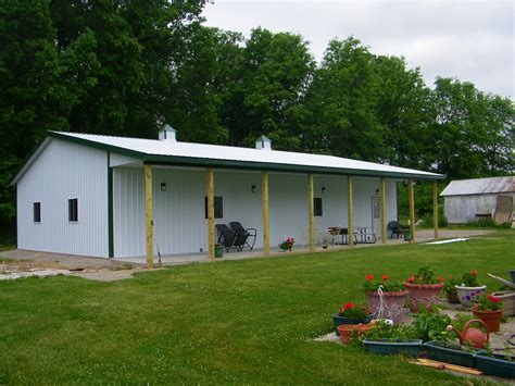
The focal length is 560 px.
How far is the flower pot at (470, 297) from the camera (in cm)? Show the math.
Opposite edges: (455, 288), (486, 288)
Real size ≈ 39.9 cm
Size in pixels = 486 - 455 = 31 px
Distance = focal length · real size / size in pixels = 560 · 39.9 / 31 = 720.8 cm
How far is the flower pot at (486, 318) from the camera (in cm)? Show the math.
Opposite edges: (472, 311), (502, 311)
Real size ≈ 31.9 cm
Size in pixels = 502 - 472 = 30 px
Distance = focal length · real size / size in pixels = 560 · 31.9 / 30 = 595.5 cm
